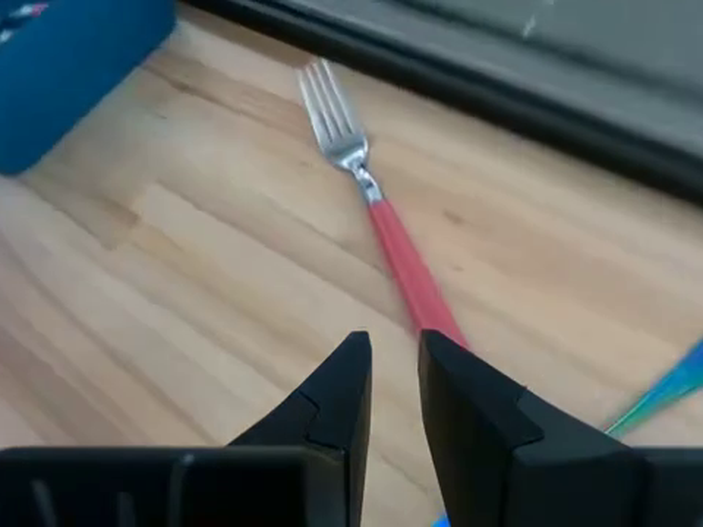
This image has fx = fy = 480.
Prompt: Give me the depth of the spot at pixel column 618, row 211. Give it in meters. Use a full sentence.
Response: The spot at pixel column 618, row 211 sits 0.243 m from the camera.

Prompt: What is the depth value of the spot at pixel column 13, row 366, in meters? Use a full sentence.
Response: The spot at pixel column 13, row 366 has a depth from the camera of 0.246 m.

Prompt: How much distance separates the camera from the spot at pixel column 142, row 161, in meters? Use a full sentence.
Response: The spot at pixel column 142, row 161 appears at a camera distance of 0.299 m.

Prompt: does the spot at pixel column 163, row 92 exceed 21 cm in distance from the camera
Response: yes

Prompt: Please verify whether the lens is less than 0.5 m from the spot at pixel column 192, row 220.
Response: yes

